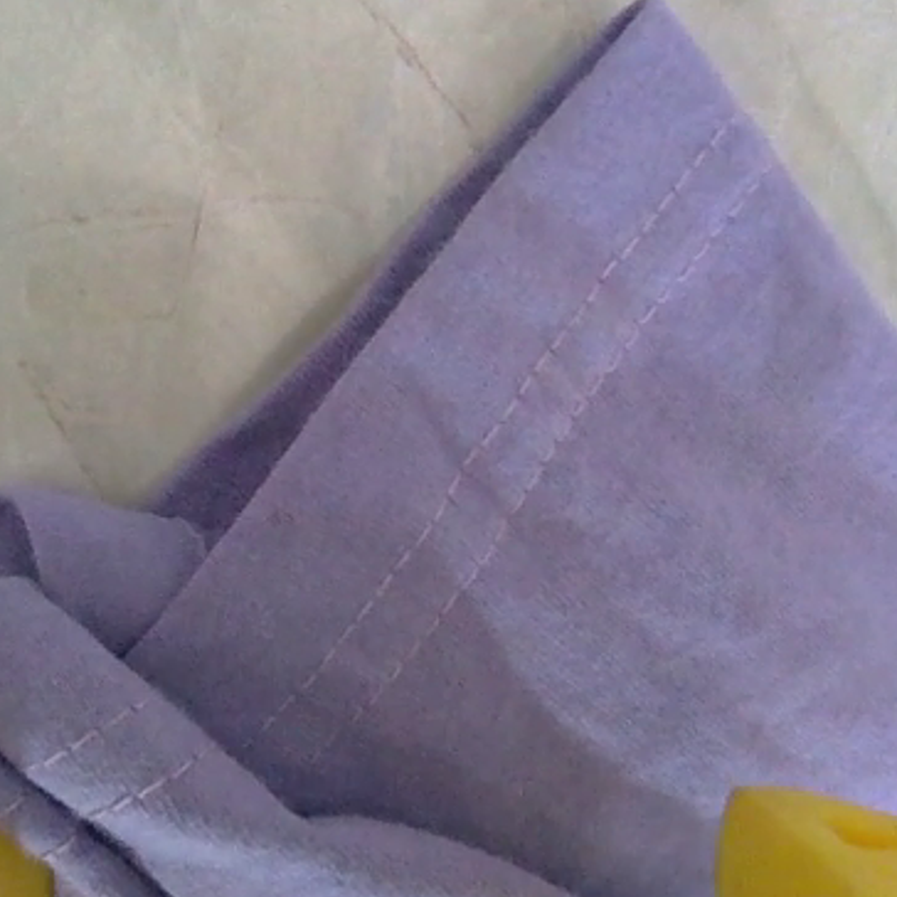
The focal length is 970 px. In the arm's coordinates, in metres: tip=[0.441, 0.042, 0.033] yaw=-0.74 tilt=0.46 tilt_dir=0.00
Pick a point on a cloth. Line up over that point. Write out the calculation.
Cloth: at (577, 622)
Going straight down, the gripper lands at: (373, 840)
Offset right in the picture ≈ 0.028 m
Offset up in the picture ≈ 0.016 m
Picture right, in the arm's axes = (cos(yaw), sin(yaw)) = (cos(-0.74), sin(-0.74)) = (0.738, -0.674)
Picture up, in the arm's axes = (-sin(yaw), cos(yaw)) = (0.674, 0.738)
Move = offset right × picture right + offset up × picture up = 0.028 × (0.738, -0.674) + 0.016 × (0.674, 0.738) = (0.031, -0.007) m
New position = tip + move = (0.441, 0.042) + (0.031, -0.007) = (0.472, 0.035) m
Length of the move = √(0.031² + (-0.007)²) = 0.032 m
Already lined up (within 0.02 m)? 0.032 ≥ 0.02, so no
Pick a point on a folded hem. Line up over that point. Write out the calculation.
Folded hem: at (553, 425)
Going straight down, the gripper lands at: (373, 840)
Offset right in the picture ≈ 0.024 m
Offset up in the picture ≈ 0.039 m
Picture right, in the arm's axes = (cos(yaw), sin(yaw)) = (cos(-0.74), sin(-0.74)) = (0.738, -0.674)
Picture up, in the arm's axes = (-sin(yaw), cos(yaw)) = (0.674, 0.738)
Move = offset right × picture right + offset up × picture up = 0.024 × (0.738, -0.674) + 0.039 × (0.674, 0.738) = (0.044, 0.013) m
New position = tip + move = (0.441, 0.042) + (0.044, 0.013) = (0.485, 0.055) m
Length of the move = √(0.044² + 0.013²) = 0.046 m
Already lined up (within 0.02 m)? 0.046 ≥ 0.02, so no
